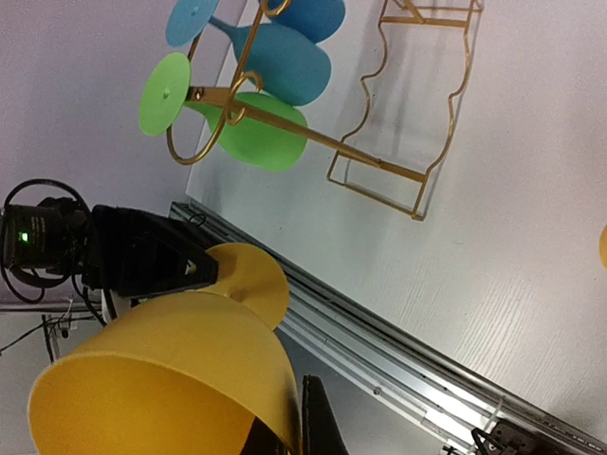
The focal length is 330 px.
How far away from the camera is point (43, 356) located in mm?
760

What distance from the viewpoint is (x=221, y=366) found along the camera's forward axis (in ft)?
0.217

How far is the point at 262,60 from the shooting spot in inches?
12.09

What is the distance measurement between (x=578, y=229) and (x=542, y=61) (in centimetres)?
22.8

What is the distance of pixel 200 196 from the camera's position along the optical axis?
0.837m

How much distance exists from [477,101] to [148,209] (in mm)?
802

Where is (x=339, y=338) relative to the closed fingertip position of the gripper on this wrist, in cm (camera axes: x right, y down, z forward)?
(6.9, 12.8, 41.3)

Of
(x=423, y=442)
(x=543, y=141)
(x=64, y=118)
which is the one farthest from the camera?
(x=64, y=118)

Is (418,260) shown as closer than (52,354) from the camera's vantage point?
Yes

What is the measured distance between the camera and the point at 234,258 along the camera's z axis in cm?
21.6

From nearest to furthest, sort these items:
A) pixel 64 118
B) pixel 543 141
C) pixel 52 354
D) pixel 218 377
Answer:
1. pixel 218 377
2. pixel 543 141
3. pixel 64 118
4. pixel 52 354

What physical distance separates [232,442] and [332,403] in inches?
18.47

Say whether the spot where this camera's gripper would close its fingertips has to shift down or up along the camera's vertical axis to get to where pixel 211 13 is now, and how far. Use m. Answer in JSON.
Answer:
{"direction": "up", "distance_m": 0.221}

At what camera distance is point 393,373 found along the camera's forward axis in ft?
1.433

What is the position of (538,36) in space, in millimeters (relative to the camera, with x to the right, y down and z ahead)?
(334, -266, 311)

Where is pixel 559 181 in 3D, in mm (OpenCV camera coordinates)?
(322, -57, 309)

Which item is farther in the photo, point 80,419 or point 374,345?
point 374,345

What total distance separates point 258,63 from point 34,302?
30.59 inches

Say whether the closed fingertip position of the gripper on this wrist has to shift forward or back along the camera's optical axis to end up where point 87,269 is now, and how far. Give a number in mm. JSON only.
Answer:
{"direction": "forward", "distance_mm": 120}

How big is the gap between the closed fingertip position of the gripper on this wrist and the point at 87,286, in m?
0.198

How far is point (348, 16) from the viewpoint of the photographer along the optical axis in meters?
0.536

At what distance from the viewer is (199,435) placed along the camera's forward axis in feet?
0.333

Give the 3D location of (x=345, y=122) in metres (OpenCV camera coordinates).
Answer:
(0.083, -0.180, 0.535)

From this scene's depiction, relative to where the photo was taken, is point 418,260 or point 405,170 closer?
point 405,170

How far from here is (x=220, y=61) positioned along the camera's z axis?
2.658ft

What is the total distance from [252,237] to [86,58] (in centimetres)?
57.5

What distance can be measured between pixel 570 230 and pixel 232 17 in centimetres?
91.9
